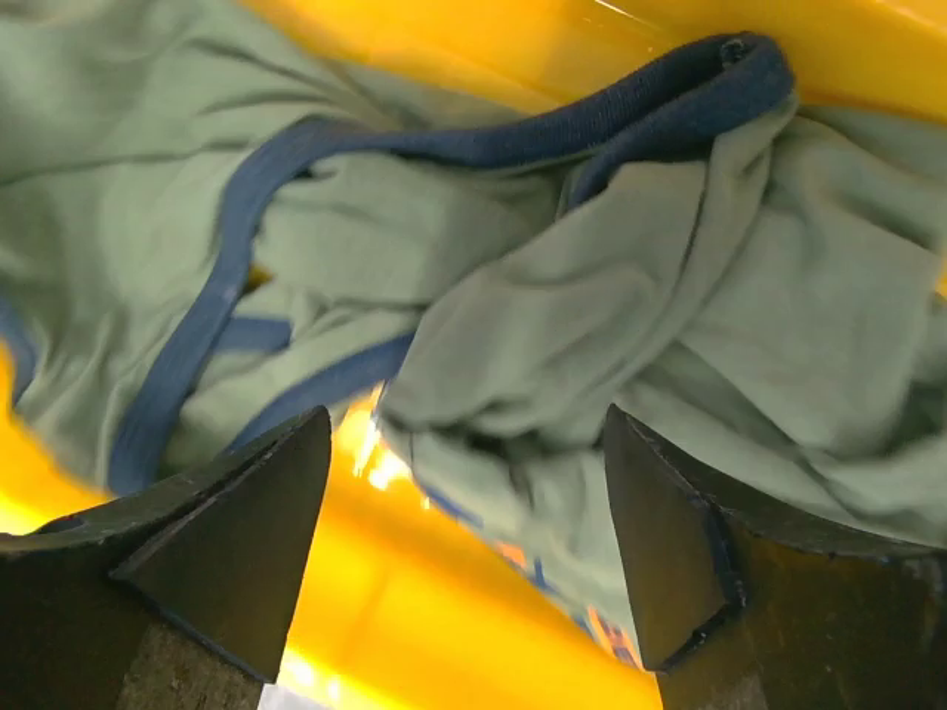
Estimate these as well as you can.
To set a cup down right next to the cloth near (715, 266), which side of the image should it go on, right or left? right
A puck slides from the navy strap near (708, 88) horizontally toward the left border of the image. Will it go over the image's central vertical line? yes
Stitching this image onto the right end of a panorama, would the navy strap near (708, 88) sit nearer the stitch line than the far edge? no
